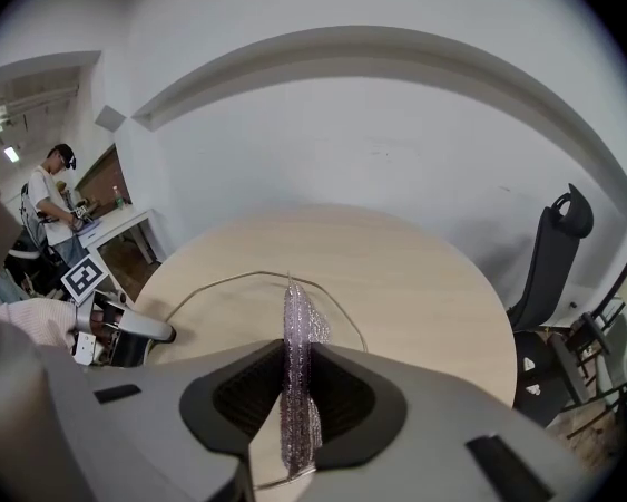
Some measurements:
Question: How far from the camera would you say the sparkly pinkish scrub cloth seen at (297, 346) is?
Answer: 99 mm

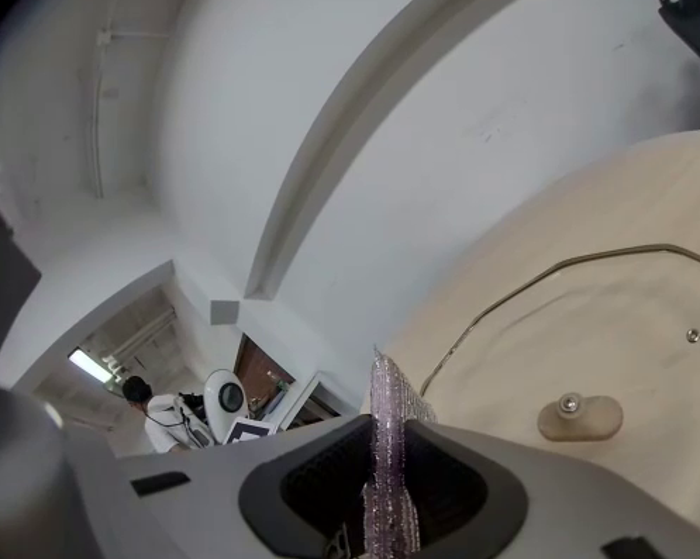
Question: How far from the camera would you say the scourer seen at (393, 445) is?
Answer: 88 mm

